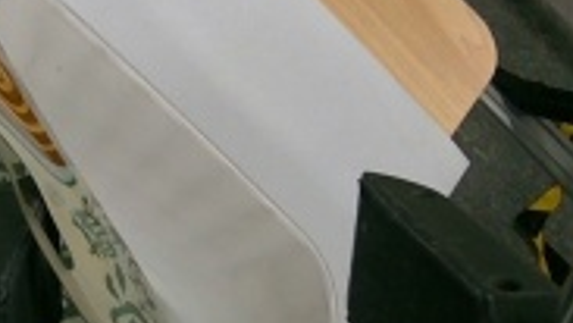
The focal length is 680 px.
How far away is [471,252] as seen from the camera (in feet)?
0.275

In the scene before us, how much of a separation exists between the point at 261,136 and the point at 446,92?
0.122 meters

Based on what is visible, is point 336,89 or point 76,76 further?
point 336,89

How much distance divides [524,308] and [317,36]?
0.818 feet

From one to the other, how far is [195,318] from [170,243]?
29 mm

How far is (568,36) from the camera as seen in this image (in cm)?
136.5

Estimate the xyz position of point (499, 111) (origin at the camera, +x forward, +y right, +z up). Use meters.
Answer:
(1.217, 0.340, 0.081)

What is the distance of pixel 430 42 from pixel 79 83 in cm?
20.3

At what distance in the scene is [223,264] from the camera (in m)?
0.236

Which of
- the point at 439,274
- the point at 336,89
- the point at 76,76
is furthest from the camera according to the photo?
the point at 336,89

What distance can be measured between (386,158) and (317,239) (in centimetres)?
5.3

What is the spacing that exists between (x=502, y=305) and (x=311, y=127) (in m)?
0.226

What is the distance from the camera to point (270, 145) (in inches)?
11.23

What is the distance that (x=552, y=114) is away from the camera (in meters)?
1.208

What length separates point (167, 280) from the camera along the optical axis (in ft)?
0.796

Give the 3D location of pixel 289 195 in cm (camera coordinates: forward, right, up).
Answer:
(28.4, 0.0, -1.4)

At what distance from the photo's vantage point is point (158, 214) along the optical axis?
0.238 metres

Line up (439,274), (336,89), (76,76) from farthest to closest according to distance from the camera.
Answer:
(336,89), (76,76), (439,274)

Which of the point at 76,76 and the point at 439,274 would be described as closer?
the point at 439,274

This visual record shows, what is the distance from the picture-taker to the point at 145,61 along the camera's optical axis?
26.8 centimetres

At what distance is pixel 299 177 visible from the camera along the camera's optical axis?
28.8 cm

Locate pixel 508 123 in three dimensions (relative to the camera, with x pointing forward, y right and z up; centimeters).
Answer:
(122.1, 35.6, 6.1)
